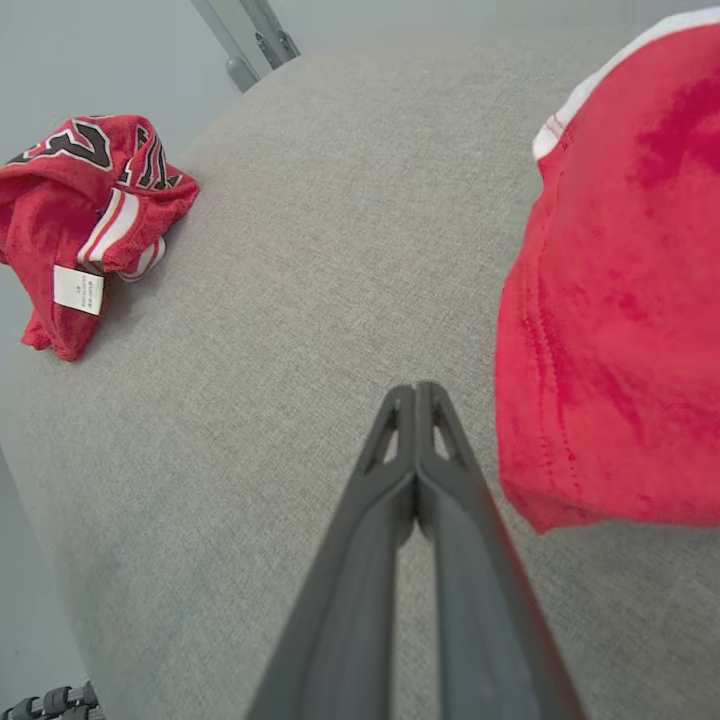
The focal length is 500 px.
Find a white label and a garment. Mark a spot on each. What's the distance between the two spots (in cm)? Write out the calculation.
White label: at (80, 288), depth ≈ 32.6 cm
Garment: at (84, 198), depth ≈ 34.1 cm
Gap across the image ≈ 6.6 cm
Depth gap = 34.1 - 32.6 = 1.5 cm
Straight-line distance = sqrt(gap across the image^2 + depth gap^2) = sqrt(6.6^2 + 1.5^2) = 6.8 cm
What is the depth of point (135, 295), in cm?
37.0
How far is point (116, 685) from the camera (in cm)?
22.3
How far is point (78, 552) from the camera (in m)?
0.278
